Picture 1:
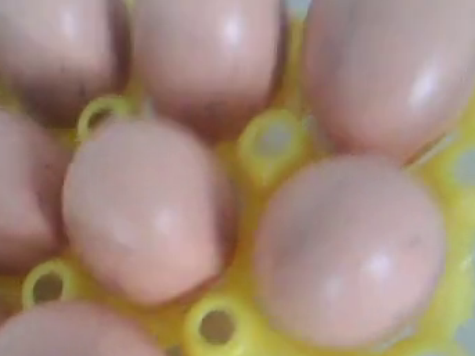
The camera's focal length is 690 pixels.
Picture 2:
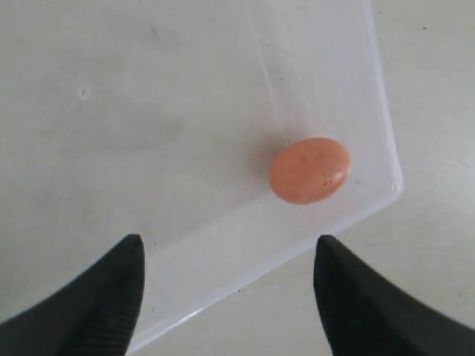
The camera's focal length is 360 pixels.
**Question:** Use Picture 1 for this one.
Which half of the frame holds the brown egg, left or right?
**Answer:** left

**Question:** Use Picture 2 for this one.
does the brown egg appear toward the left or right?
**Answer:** right

